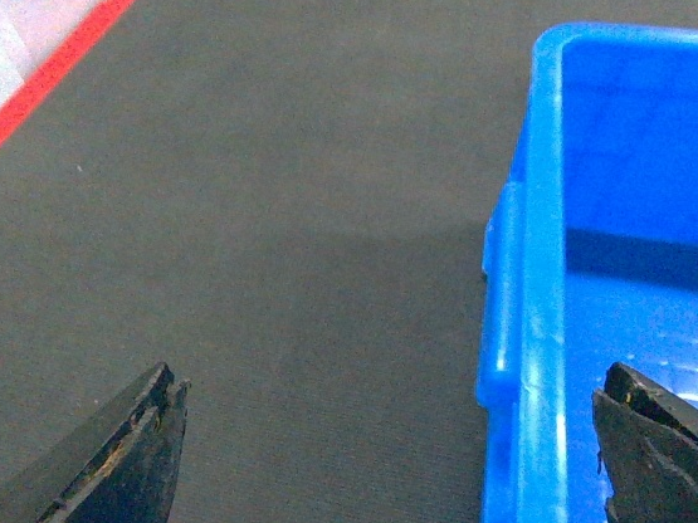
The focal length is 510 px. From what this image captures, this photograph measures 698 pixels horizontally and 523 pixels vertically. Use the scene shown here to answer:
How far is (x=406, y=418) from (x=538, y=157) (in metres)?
0.18

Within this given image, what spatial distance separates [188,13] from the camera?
0.65m

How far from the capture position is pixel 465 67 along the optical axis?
1.841 feet

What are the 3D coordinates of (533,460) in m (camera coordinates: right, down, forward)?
(0.054, 0.059, 0.148)

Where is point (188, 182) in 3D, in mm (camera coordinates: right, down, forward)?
(-148, -72, 467)

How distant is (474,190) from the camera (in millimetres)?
444

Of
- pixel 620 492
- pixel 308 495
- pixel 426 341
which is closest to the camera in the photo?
pixel 620 492

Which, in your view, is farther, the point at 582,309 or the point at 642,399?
the point at 582,309

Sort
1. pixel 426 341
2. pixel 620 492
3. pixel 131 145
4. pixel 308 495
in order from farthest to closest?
pixel 131 145, pixel 426 341, pixel 308 495, pixel 620 492

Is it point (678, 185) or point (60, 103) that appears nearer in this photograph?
point (678, 185)

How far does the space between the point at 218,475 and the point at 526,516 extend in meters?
0.22

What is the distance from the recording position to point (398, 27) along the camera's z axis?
0.62 metres

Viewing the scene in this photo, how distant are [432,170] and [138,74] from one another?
1.181 ft

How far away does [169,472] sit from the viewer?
0.09 m

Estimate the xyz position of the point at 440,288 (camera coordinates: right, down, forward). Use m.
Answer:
(0.069, 0.020, 0.382)

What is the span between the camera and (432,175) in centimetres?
45.9

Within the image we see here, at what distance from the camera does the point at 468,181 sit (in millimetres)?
451

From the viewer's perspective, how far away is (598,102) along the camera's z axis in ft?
0.98

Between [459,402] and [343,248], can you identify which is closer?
[459,402]

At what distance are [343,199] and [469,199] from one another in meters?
0.11

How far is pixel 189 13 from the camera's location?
2.146ft

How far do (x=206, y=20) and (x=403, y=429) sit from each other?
0.56m

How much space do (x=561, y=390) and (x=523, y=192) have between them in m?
0.09
